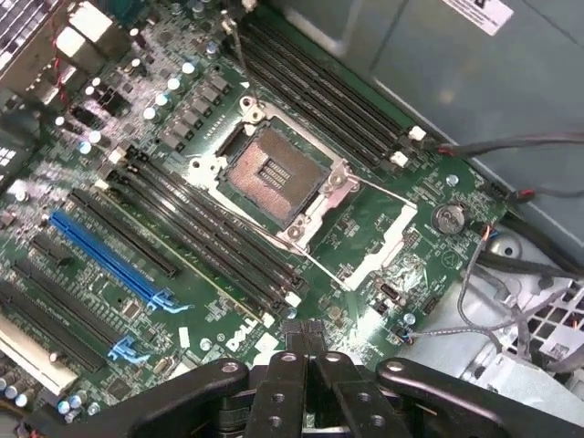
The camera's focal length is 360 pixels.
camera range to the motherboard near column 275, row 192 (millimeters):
249
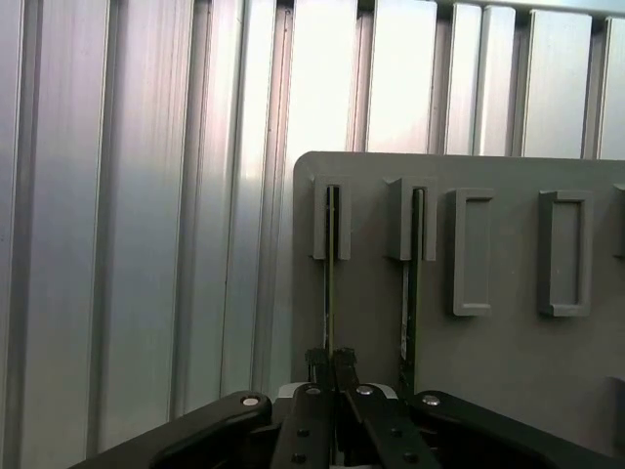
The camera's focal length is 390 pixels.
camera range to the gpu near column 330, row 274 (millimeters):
167
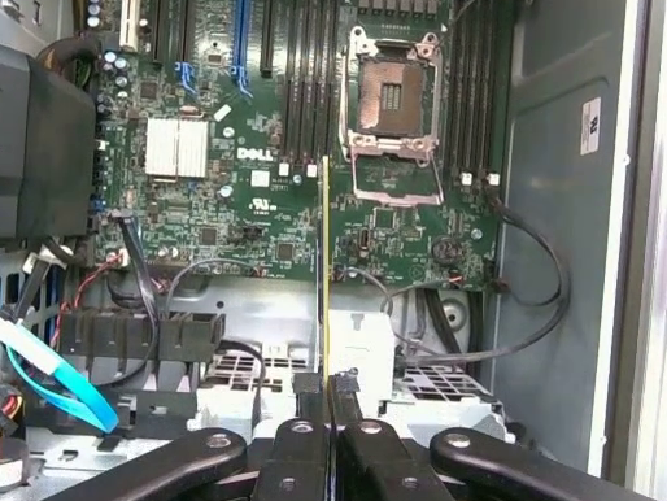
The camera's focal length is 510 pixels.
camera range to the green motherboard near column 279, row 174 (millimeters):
387
